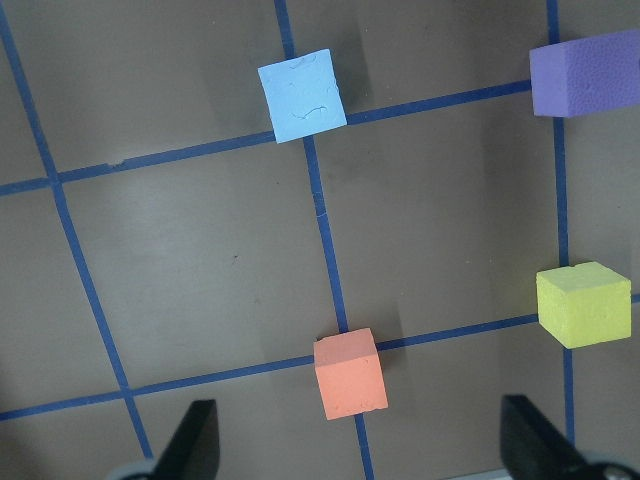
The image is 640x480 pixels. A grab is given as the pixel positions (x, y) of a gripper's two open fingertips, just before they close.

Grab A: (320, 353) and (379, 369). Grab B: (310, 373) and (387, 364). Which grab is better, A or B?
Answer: B

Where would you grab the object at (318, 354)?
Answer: [[309, 378], [389, 362]]

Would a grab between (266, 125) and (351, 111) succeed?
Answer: Yes

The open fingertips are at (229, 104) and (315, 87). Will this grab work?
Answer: No

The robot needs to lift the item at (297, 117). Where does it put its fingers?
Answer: [[258, 110], [348, 85]]

